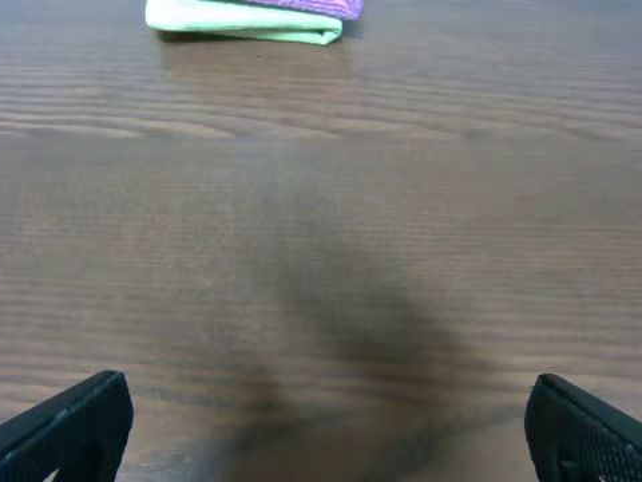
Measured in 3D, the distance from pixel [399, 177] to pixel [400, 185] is 7 millimetres.
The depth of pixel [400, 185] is 274 millimetres.
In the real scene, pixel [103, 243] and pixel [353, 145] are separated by 166 millimetres, point to point.
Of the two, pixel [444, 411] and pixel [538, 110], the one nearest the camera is pixel [444, 411].
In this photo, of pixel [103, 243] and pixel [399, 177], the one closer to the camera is pixel [103, 243].
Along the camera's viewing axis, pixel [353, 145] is 295 millimetres out.
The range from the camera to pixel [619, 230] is 259 millimetres.
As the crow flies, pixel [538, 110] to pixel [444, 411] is 245 millimetres.
